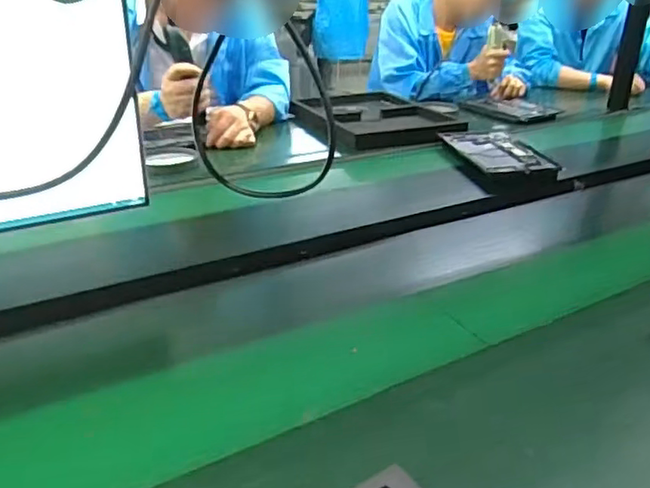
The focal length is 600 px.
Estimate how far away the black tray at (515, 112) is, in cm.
153.9
